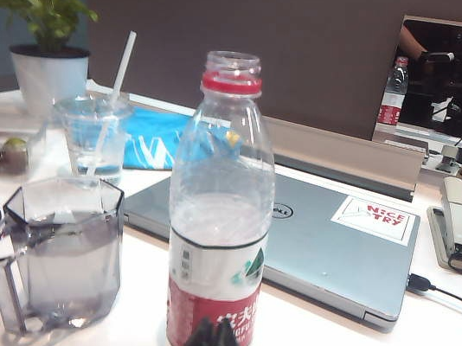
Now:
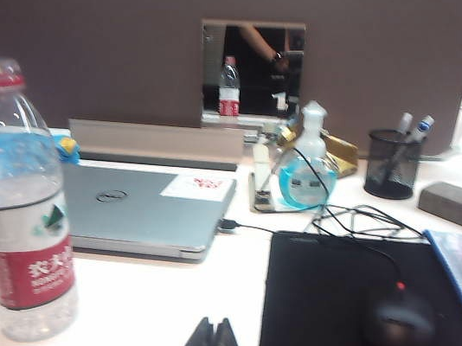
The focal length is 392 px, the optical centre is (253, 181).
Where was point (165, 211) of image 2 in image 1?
[340, 246]
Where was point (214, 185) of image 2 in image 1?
[394, 220]
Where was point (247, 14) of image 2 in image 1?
out of view
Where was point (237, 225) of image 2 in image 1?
[431, 287]
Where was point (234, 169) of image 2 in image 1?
[410, 199]
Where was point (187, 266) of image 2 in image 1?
[374, 335]
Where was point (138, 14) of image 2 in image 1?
[330, 4]
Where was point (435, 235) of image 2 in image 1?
out of view
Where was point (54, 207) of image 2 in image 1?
[259, 251]
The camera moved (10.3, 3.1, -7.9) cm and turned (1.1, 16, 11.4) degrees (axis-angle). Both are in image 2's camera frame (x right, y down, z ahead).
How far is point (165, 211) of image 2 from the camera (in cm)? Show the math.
In image 1: (340, 246)
Lens distortion: small
With the camera's turn undone = (340, 246) rotated by (-1.1, -16, -11.4) degrees = (241, 245)
Parallax in x = 241 - 165 = 76 px
Pixels from centre = 241 - 253 = -12 px
Depth = (focal length * move right - pixels from centre * move ahead) / parallax = (392 * 10.3 - (-12) * (-7.9)) / 76 = (4037.6 - 94.8) / 76 = 3942.8 / 76 = 51.9 cm
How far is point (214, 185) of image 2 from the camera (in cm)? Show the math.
In image 1: (394, 220)
Lens distortion: small
With the camera's turn undone = (394, 220) rotated by (-1.1, -16, -11.4) degrees = (285, 209)
Parallax in x = 285 - 214 = 71 px
Pixels from centre = 285 - 253 = 32 px
Depth = (focal length * move right - pixels from centre * move ahead) / parallax = (392 * 10.3 - 32 * (-7.9)) / 71 = (4037.6 - (-252.8)) / 71 = 4290.4 / 71 = 60.4 cm
